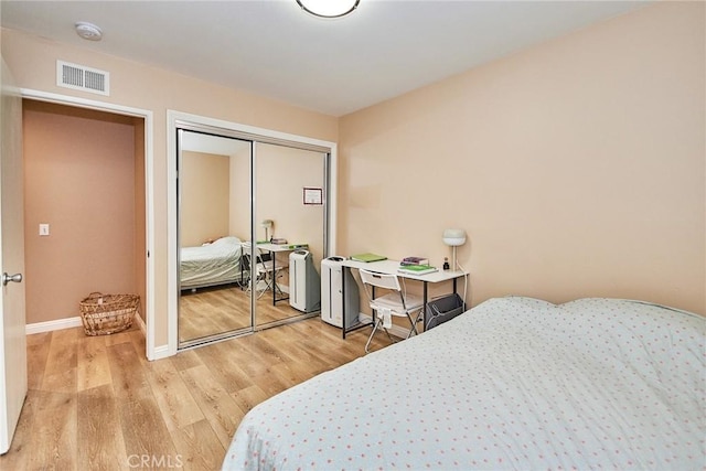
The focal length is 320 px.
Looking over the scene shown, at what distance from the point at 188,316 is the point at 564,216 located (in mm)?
3269

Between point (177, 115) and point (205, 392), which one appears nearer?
point (205, 392)

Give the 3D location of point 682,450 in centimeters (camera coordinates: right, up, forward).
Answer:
(108, -71, 105)

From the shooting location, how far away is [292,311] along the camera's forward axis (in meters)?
3.88

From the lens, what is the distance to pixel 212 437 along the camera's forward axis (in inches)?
72.4

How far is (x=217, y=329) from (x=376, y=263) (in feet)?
5.76

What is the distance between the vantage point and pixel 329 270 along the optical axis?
11.8ft

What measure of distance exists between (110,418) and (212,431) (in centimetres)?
67

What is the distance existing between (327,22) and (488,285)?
2241 mm

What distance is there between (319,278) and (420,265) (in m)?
1.52

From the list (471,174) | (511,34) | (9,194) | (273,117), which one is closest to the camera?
(9,194)

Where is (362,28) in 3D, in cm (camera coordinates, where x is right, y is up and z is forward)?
(6, 135, 209)

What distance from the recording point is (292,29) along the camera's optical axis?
6.94ft

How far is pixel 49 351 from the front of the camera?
2.89 metres

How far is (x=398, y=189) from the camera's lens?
3.31m

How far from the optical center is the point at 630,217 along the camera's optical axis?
194cm

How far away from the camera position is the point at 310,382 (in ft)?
4.35

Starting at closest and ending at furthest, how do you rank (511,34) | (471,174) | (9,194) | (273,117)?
(9,194) < (511,34) < (471,174) < (273,117)

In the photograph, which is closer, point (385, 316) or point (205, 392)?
point (205, 392)

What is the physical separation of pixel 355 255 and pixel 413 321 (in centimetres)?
106

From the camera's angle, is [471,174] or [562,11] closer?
[562,11]

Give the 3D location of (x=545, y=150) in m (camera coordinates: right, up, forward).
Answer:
(1.36, 0.60, 2.27)

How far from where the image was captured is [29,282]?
331 cm
